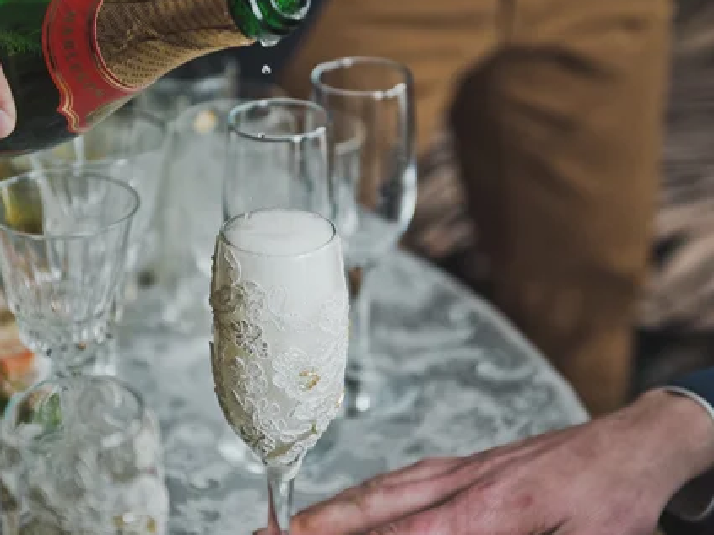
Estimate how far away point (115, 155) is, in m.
0.996
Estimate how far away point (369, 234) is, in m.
0.993
